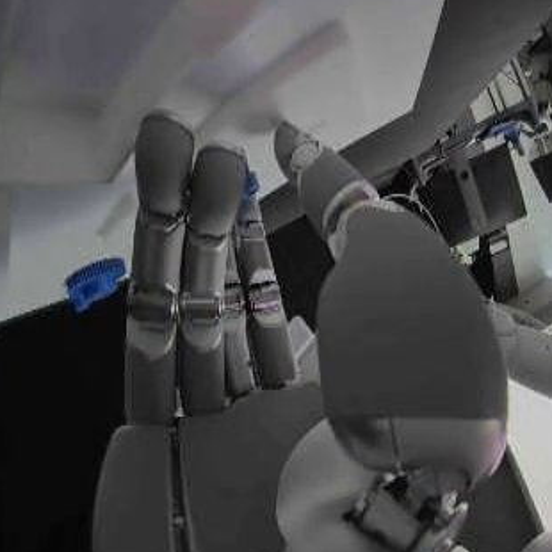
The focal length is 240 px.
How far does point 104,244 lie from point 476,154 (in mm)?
1359

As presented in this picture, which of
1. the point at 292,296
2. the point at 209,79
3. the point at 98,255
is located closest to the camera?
the point at 209,79

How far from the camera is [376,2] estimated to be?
0.194ft

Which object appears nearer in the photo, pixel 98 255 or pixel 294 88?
pixel 294 88

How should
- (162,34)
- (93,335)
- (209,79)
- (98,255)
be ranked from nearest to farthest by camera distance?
(162,34)
(209,79)
(98,255)
(93,335)

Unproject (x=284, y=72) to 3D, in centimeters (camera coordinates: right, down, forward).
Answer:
(0.2, -6.6, 8.2)

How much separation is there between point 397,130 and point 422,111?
0.138 ft

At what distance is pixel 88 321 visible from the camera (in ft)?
2.02

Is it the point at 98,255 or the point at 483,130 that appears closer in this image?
the point at 98,255

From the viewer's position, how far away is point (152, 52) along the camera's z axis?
0.05 m

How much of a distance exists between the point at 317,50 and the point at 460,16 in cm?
9.6

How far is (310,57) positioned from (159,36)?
0.195 feet

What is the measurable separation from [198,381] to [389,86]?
6.76 inches

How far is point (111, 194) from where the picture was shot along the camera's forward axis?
0.352 feet

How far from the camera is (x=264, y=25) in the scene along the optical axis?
59 mm

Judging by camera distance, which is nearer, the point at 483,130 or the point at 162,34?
the point at 162,34

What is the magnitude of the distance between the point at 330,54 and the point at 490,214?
1206 millimetres

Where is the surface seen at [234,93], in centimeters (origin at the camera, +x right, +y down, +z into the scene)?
(-1.8, -5.8, 8.3)

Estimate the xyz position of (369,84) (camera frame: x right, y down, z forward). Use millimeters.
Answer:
(54, -90, 115)

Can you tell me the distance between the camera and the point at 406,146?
36.9cm

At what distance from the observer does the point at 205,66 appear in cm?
6.6

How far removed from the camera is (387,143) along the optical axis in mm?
289

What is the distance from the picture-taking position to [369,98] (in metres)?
0.13
